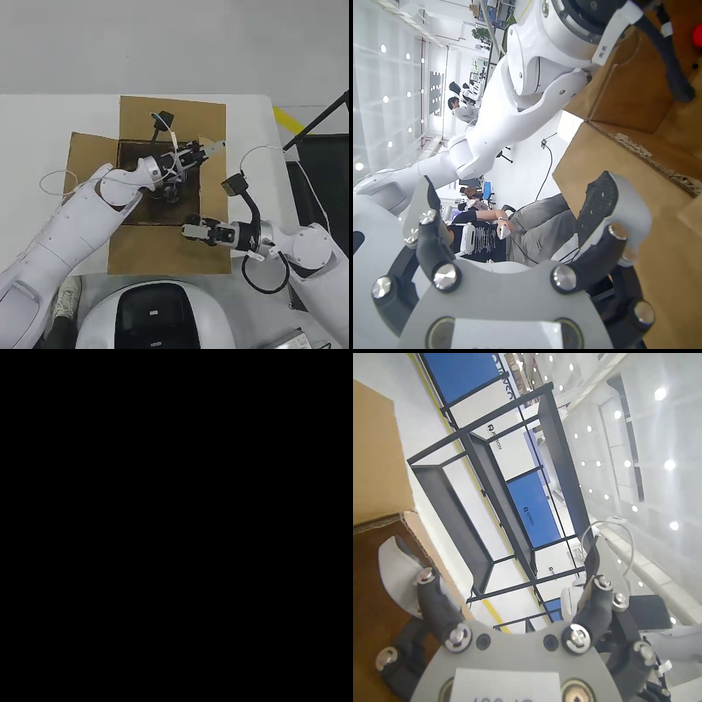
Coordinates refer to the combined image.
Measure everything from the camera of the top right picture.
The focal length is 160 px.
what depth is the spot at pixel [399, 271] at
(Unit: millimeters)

around 67 millimeters

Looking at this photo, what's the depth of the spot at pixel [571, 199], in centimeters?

around 26.7 centimeters

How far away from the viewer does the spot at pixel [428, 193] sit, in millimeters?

around 93 millimeters

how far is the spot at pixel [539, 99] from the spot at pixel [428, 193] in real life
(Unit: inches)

around 6.3 inches

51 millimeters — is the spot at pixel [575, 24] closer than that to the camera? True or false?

false

